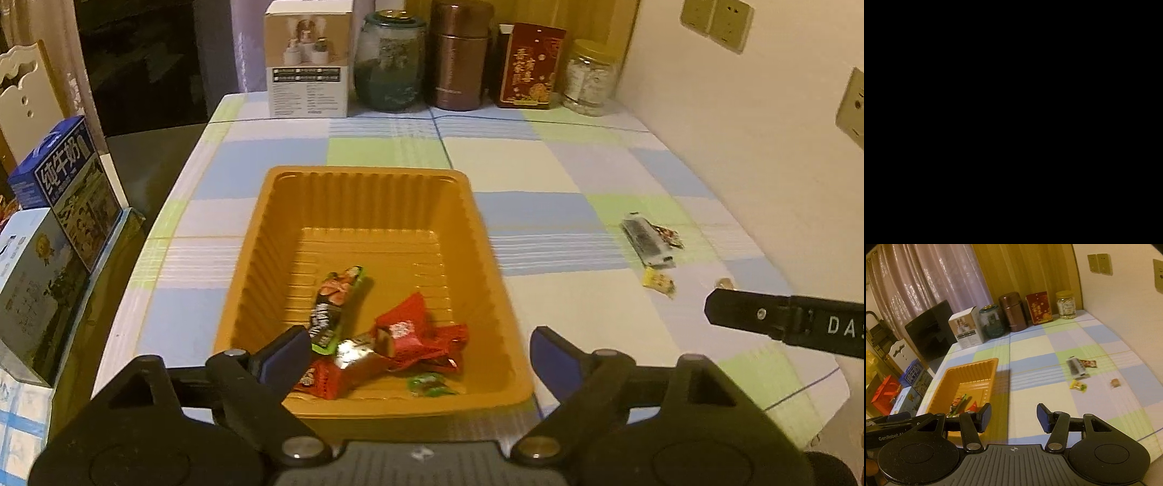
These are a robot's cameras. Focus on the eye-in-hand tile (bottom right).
**depth from camera for the tray seen at (970, 365)
A rough figure will do. Answer in a sentence.**
I'd say 0.47 meters.

**Along the viewing direction, how far away is the dark red packet seen at (1087, 363)? A rough figure will do. Answer in a sentence.**
The dark red packet seen at (1087, 363) sits about 0.38 meters away.

**I need to know: is pixel (1019, 335) nearer the camera than pixel (931, 411) is? Answer yes or no.**
no

**Checking: how far is the small brown candy seen at (1115, 383) from the tray seen at (970, 365)? A rough figure will do. Tell me briefly.**
0.46 meters

**Estimate the distance between the camera and the small brown candy seen at (1115, 383). A rough figure will do. Tell me briefly.**
Looks like 0.30 meters.

